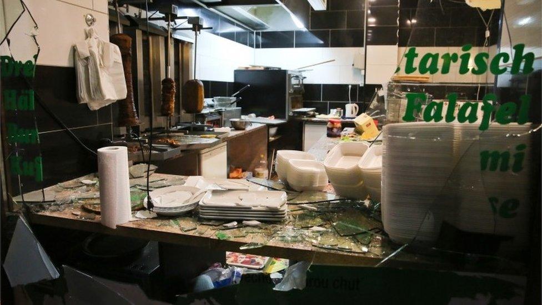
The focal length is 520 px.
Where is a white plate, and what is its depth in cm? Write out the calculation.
Location: (244, 214)
Endpoints: (199, 213), (285, 215)
Apparent span = sqrt((285 - 199)^2 + (215 - 213)^2) = 86 px
True span: about 25.3 cm
Distance from the camera = focal length * true span / apparent span = 520 * 25.3 / 86 = 153.0 cm
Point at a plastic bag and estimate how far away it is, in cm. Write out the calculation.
Location: (224, 275)
Endpoints: (201, 273), (240, 276)
Apparent span = sqrt((240 - 201)^2 + (276 - 273)^2) = 39 px
True span: about 14.8 cm
Distance from the camera = focal length * true span / apparent span = 520 * 14.8 / 39 = 197.3 cm
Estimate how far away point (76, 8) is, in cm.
192.3
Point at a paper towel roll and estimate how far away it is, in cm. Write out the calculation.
Location: (114, 185)
Endpoints: (112, 146), (115, 227)
Apparent span = sqrt((115 - 112)^2 + (227 - 146)^2) = 81 px
True span: about 23.7 cm
Distance from the camera = focal length * true span / apparent span = 520 * 23.7 / 81 = 152.1 cm
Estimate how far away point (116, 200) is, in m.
1.526
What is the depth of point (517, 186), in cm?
126.2
